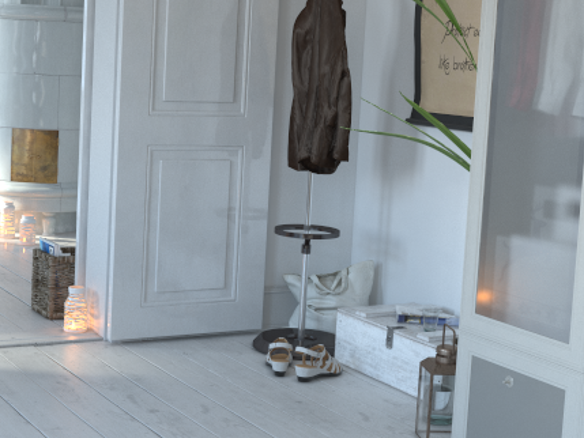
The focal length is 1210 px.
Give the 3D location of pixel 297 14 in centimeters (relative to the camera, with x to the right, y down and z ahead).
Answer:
(2, -83, 489)

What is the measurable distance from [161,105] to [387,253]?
1.14 meters

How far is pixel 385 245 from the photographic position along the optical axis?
4.99m

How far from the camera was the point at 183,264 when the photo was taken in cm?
469

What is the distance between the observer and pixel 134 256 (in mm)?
4575

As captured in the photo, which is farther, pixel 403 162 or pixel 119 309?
pixel 403 162

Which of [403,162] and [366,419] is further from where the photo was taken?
[403,162]

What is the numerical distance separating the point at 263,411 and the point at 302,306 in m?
0.88

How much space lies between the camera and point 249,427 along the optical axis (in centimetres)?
371

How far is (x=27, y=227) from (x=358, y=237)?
230cm

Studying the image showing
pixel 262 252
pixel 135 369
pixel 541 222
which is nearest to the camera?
pixel 135 369

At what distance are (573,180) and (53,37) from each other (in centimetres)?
307

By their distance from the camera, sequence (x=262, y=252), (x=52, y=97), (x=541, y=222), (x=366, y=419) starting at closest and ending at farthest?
(x=366, y=419) → (x=262, y=252) → (x=541, y=222) → (x=52, y=97)

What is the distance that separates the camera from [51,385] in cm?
401

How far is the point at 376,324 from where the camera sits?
4.34 m

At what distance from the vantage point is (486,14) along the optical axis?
330 cm

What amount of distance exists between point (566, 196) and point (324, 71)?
5.00 feet

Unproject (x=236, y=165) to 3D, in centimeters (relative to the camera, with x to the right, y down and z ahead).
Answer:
(-22, -21, 476)

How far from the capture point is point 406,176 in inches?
191

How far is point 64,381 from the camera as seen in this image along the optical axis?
407 cm

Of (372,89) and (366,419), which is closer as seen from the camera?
(366,419)

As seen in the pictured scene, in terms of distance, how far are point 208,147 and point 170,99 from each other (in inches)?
9.9

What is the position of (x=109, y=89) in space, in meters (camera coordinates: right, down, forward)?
(-0.70, -0.50, 4.56)
